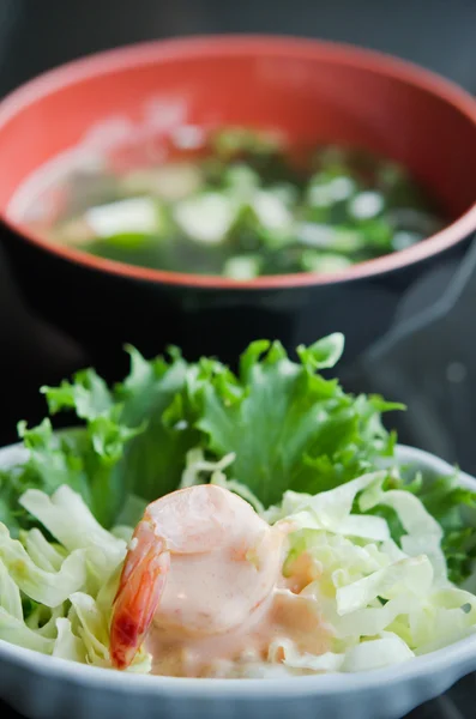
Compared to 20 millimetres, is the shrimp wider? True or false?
true

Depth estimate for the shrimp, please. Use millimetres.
I'd say 378 millimetres.

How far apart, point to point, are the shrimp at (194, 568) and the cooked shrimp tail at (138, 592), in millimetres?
Looks like 16 millimetres.

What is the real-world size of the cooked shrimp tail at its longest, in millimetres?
Somewhere around 33 millimetres.

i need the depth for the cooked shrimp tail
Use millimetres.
The camera is 368 millimetres from the cooked shrimp tail.

